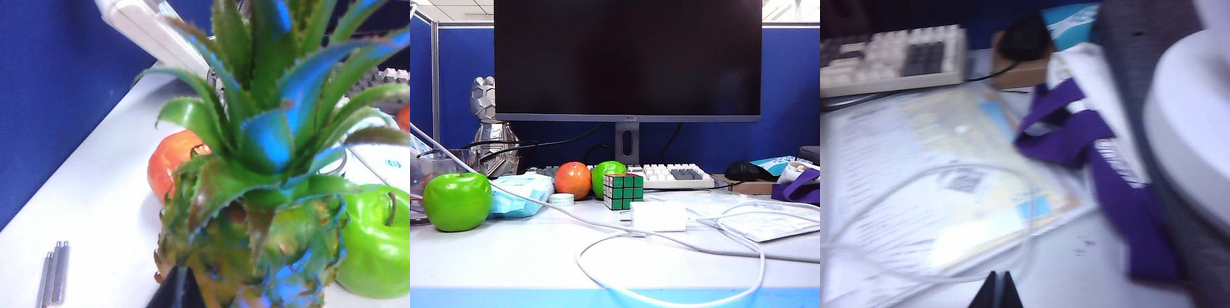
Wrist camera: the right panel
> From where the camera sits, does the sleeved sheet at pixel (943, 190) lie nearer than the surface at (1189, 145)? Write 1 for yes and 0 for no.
0
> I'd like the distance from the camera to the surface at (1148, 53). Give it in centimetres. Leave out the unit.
30
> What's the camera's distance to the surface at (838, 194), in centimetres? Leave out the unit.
30
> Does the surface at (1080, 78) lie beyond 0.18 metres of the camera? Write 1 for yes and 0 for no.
1
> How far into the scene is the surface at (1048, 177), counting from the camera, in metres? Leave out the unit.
0.29
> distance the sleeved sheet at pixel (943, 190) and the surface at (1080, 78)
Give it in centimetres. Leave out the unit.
17
